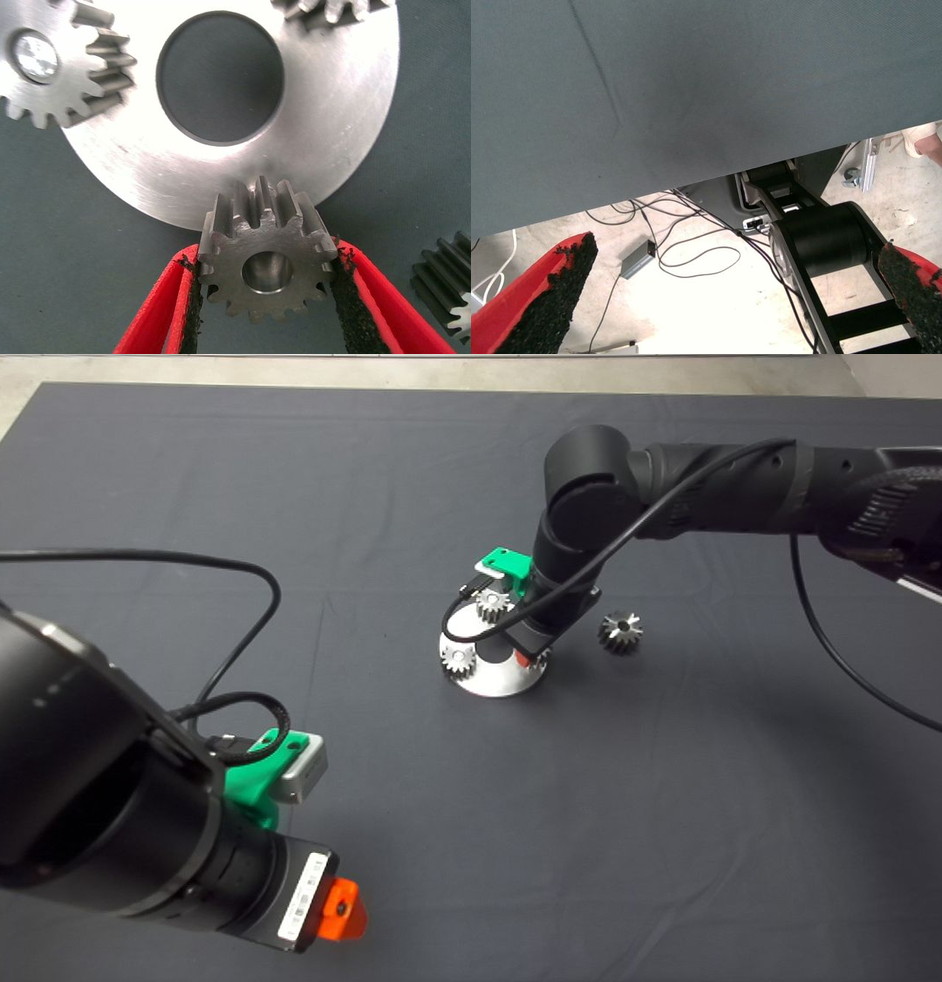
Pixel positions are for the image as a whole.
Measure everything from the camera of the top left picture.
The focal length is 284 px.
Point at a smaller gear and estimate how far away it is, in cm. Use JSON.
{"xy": [266, 259], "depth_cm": 9.0}
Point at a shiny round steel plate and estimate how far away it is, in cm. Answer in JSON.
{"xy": [331, 110], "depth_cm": 11.4}
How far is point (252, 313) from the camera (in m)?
0.09
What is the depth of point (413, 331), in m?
0.06
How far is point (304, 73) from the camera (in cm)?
10.9
